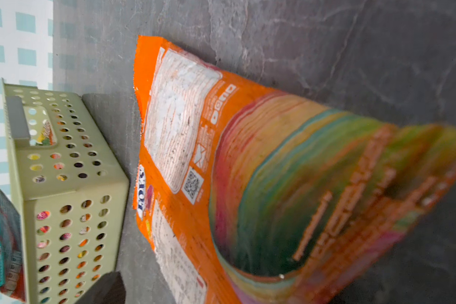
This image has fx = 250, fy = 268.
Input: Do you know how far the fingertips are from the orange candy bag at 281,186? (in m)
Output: about 0.051 meters
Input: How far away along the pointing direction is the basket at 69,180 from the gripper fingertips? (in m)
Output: about 0.107 meters
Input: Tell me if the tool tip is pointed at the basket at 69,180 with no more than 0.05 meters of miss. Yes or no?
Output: no
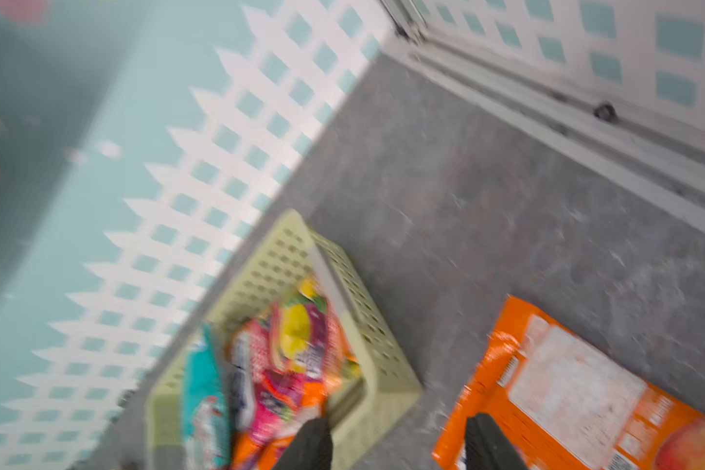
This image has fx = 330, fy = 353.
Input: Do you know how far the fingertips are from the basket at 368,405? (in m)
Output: about 0.142 meters
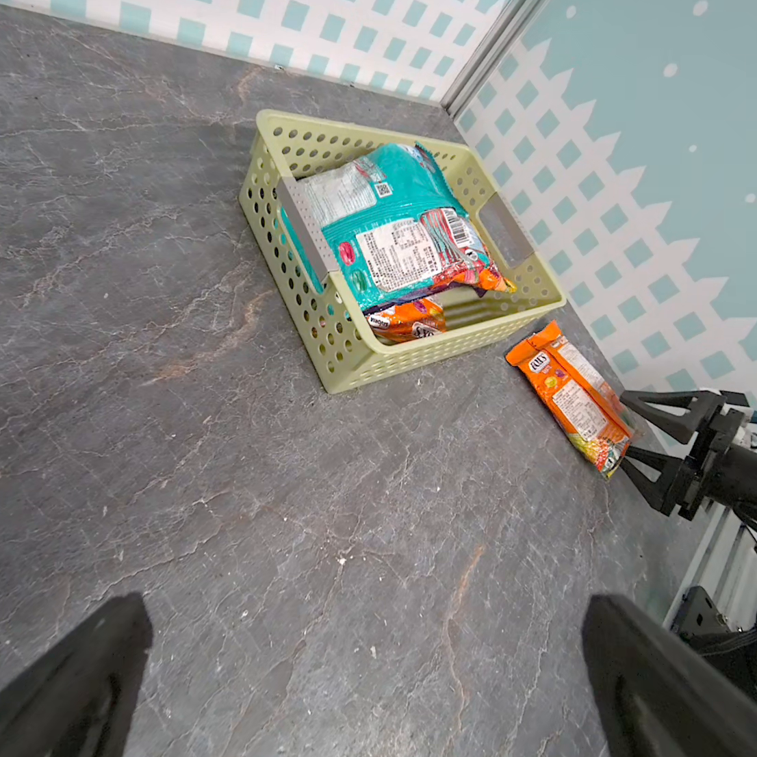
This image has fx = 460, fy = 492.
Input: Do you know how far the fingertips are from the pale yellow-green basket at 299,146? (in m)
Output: about 0.383 meters
